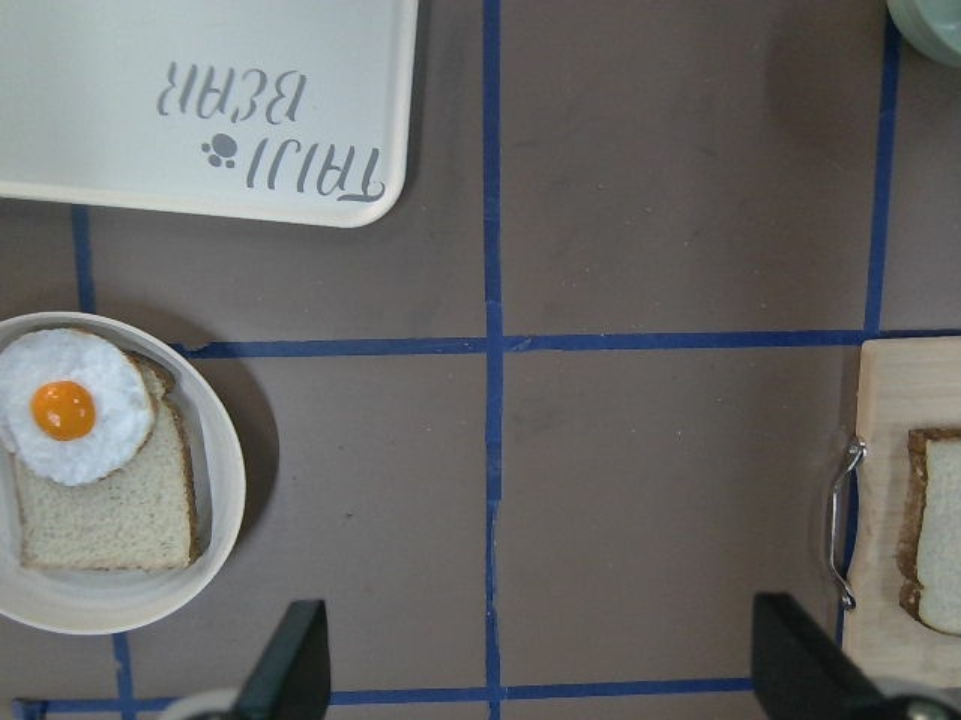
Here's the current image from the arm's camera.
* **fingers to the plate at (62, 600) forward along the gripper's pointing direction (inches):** 10.4
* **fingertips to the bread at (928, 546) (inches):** 15.0
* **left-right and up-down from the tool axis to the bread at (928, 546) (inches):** right: 10.4, down: 3.4
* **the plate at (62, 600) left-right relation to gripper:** left
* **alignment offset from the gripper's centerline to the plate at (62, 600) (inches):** left: 10.9, down: 4.9
